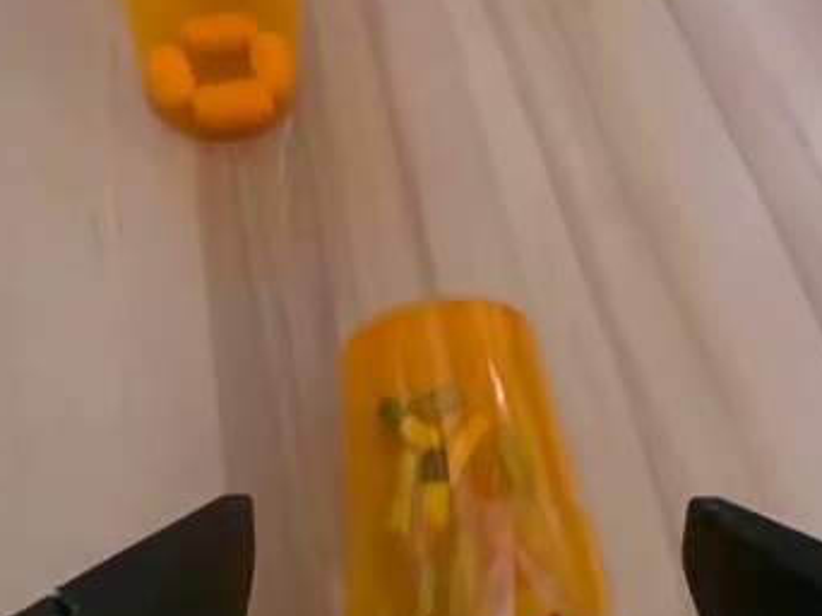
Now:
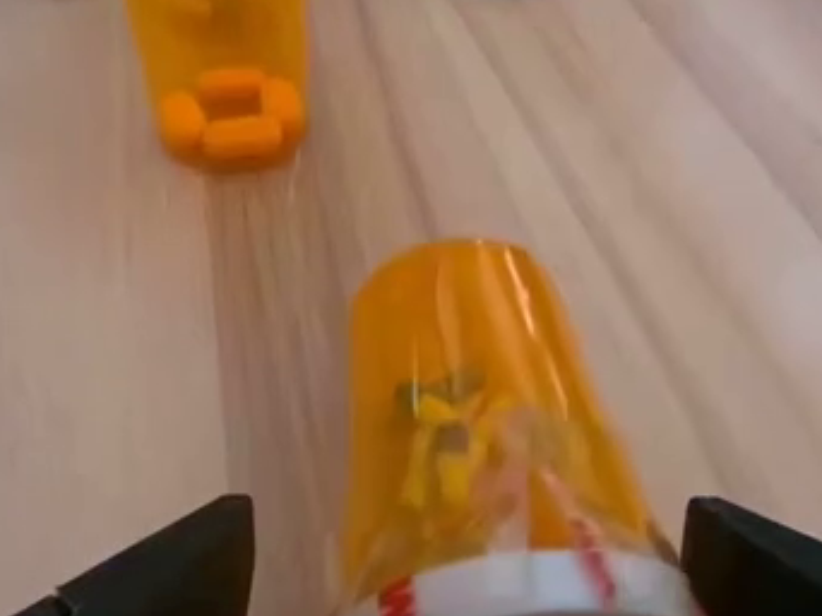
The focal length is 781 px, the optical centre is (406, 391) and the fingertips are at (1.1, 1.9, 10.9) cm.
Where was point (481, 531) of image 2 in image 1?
out of view
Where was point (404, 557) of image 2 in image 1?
out of view
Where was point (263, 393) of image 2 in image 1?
[257, 390]
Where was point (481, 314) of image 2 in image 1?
[472, 364]
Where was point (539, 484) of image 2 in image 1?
[524, 577]
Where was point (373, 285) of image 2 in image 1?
[370, 328]
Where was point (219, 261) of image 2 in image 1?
[213, 244]
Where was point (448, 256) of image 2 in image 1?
[444, 311]
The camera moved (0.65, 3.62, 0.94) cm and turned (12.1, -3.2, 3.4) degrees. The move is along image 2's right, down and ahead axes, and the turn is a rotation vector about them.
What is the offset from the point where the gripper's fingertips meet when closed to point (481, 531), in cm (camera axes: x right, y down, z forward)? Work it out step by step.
In image 1: out of view, so can't triangulate
Estimated depth ~ 8.8 cm
Right of the camera = (x - centre x) * depth / focal length = (481 - 406) * 8.8 / 781 = 0.8 cm
Down from the camera = (y - centre y) * depth / focal length = (531 - 391) * 8.8 / 781 = 1.6 cm
Offset = (right, down, depth) - fingertips = (0.8, 1.6, 8.8) - (1.1, 1.9, 10.9) = (-0.3, -0.3, -2.1) cm
Is that point where the fingertips would close? maybe
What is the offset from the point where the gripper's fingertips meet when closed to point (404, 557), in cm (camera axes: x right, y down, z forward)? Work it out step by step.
In image 1: out of view, so can't triangulate
Estimated depth ~ 9.0 cm
Right of the camera = (x - centre x) * depth / focal length = (404 - 406) * 9.0 / 781 = 0.0 cm
Down from the camera = (y - centre y) * depth / focal length = (557 - 391) * 9.0 / 781 = 1.9 cm
Offset = (right, down, depth) - fingertips = (0.0, 1.9, 9.0) - (1.1, 1.9, 10.9) = (-1.1, 0.0, -1.9) cm
Is that point where the fingertips would close? yes
